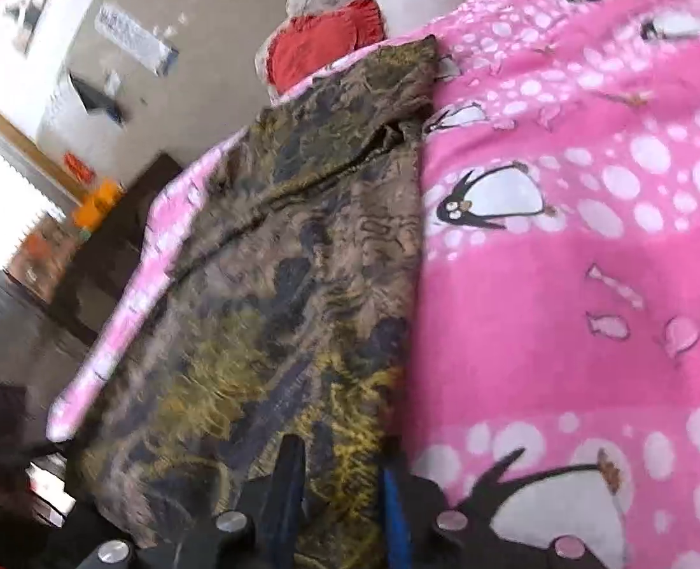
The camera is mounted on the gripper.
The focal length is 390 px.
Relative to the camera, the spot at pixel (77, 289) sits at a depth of 1.58 meters.
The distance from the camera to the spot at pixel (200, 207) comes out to 0.56 meters.
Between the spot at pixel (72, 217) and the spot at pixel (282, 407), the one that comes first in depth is the spot at pixel (282, 407).
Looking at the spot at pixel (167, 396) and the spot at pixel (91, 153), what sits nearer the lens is the spot at pixel (167, 396).
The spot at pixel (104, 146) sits 1.92 meters from the camera.
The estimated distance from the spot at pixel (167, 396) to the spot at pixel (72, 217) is 2.64 meters.
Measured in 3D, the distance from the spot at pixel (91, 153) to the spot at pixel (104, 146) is 0.14 meters.
